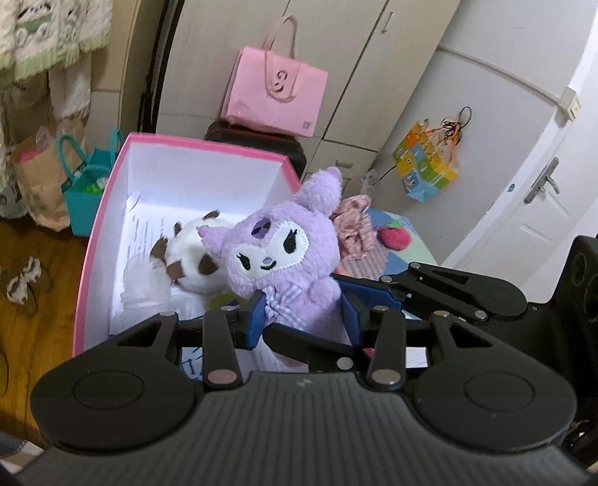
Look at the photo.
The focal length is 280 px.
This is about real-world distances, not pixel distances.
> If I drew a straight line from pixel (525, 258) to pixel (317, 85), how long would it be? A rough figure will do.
About 52 in.
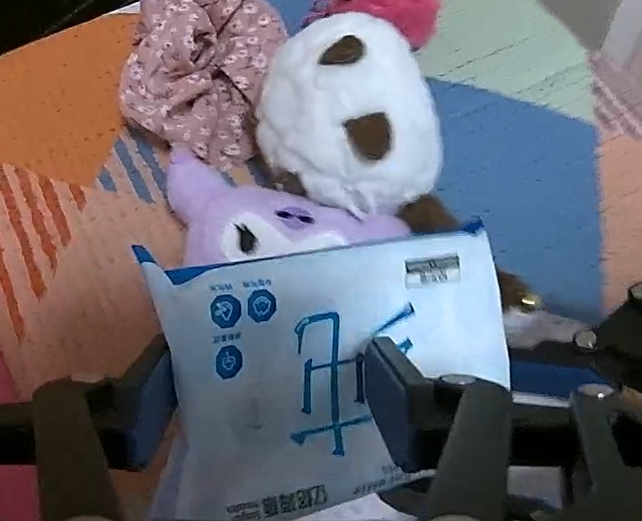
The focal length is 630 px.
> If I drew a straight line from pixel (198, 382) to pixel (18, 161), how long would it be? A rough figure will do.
About 8 in.
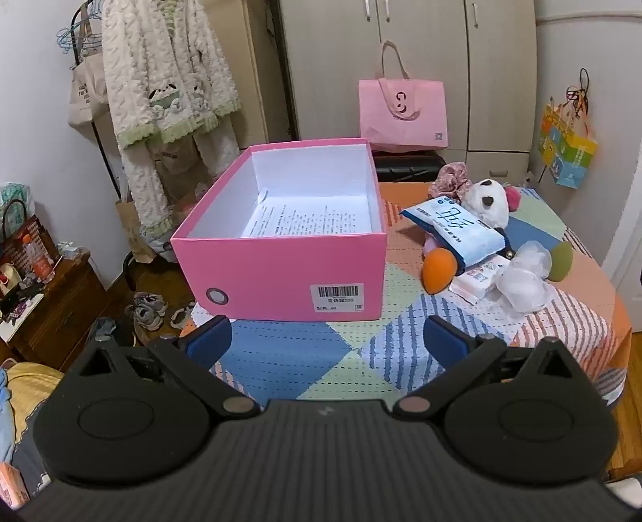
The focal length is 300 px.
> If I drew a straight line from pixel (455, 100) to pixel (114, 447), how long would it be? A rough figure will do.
About 50 in.
